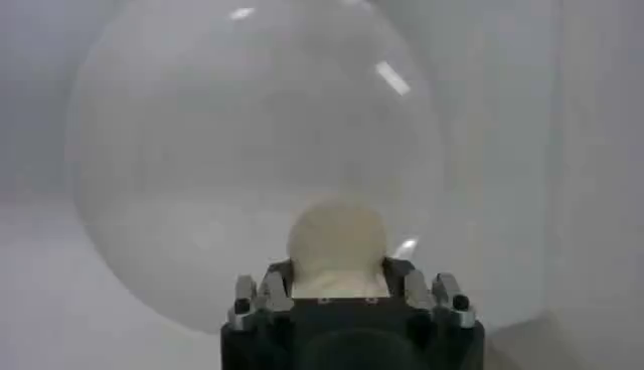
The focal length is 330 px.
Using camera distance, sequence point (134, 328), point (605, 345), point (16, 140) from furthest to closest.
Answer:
point (605, 345)
point (134, 328)
point (16, 140)

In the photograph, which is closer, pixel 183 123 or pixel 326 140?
pixel 183 123

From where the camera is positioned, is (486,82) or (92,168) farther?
(486,82)

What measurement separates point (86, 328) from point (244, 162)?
19.6 cm

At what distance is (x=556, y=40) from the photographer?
1.237 feet

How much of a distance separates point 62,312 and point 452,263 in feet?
1.307

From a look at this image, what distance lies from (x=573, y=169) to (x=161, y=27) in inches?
16.98

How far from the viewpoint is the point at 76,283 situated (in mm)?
277

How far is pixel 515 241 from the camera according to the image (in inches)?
16.92

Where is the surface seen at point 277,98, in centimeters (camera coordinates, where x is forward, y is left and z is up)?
(31.7, 4.6, 8.9)

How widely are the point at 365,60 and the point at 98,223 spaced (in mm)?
280

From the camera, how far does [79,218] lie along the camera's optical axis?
270 mm

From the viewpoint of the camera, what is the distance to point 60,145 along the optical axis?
10.50 inches

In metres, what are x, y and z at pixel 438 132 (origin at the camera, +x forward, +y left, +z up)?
(0.380, -0.128, 0.068)

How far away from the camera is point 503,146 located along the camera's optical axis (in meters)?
0.411

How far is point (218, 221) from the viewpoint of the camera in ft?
1.015

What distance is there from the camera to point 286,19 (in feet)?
0.980

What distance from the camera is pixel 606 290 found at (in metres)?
0.334

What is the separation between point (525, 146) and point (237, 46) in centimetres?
35.1

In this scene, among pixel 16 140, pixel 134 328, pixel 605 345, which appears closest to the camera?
pixel 16 140

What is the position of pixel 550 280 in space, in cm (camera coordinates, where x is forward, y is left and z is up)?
(38.8, -26.4, -10.4)

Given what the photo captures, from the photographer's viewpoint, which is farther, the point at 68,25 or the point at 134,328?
the point at 134,328

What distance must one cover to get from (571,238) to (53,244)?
19.83 inches
